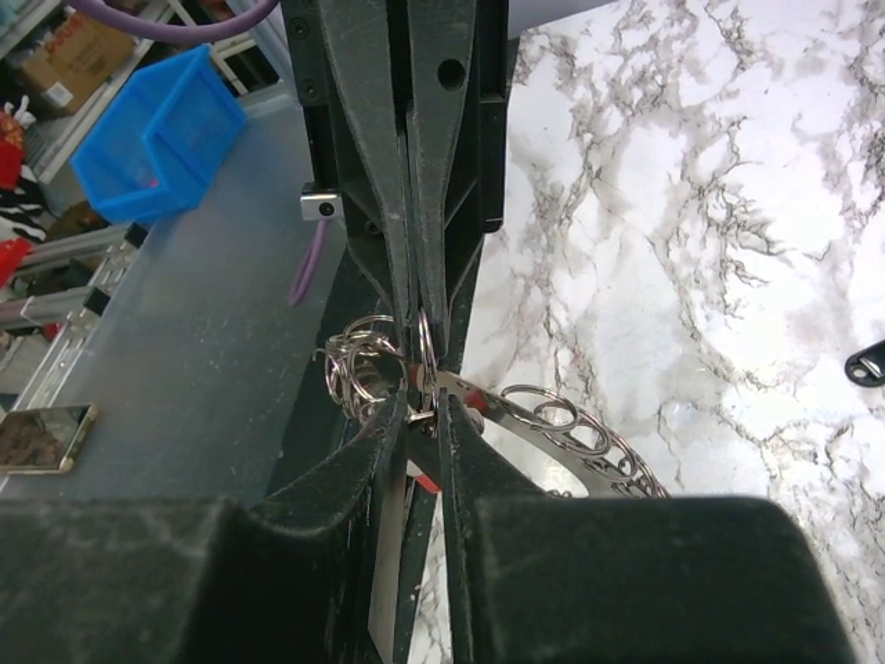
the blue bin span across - 10.2 inches
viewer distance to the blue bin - 32.1 inches
